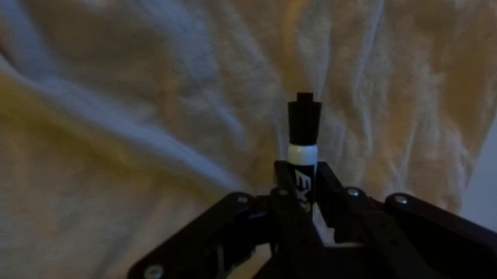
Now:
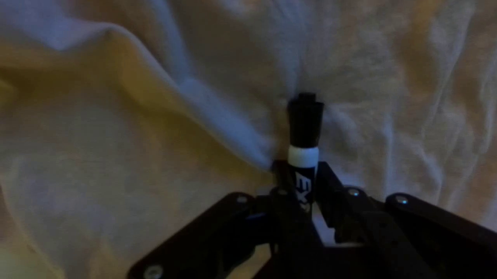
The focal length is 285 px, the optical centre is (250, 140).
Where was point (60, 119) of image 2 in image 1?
out of view
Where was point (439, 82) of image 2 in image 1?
[315, 89]
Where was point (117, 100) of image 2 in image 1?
out of view
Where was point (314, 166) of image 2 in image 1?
on the gripper
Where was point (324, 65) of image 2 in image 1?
[203, 67]
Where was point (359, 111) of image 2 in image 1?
[245, 114]
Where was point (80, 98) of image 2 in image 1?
out of view
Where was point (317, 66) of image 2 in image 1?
[197, 68]
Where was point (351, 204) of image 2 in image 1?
on the gripper
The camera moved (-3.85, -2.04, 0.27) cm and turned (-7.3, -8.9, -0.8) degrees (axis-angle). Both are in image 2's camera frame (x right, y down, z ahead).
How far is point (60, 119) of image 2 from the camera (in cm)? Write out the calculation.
In image 1: out of view, so can't triangulate
Depth by eye ≈ 13.3 cm
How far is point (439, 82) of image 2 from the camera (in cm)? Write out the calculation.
In image 1: (315, 89)
Lens distortion: small
Without the rotation = (315, 89) rotated by (7.3, 8.9, 0.8) degrees = (368, 48)
Disparity in x = 368 - 439 = -71 px
Pixels from centre = 368 - 250 = 118 px
Depth = (focal length × move right - pixels from centre × move ahead) / disparity = (285 × (-3.85) - 118 × 0.27) / (-71) = (-1097.25 - 31.86) / (-71) = -1129.11 / (-71) = 15.9 cm
